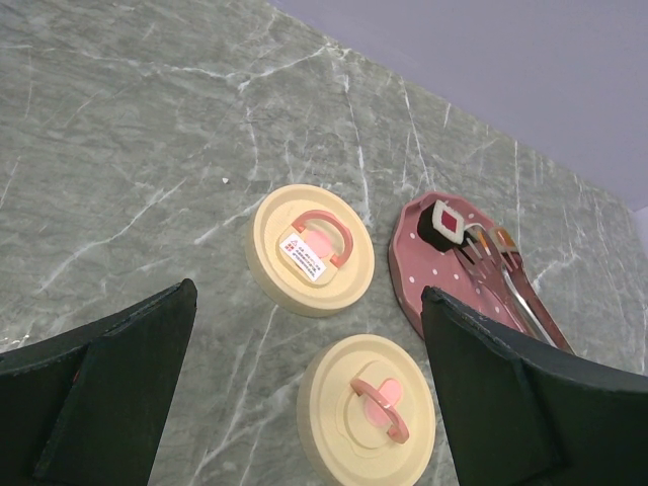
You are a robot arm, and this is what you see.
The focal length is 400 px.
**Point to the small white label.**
305,252

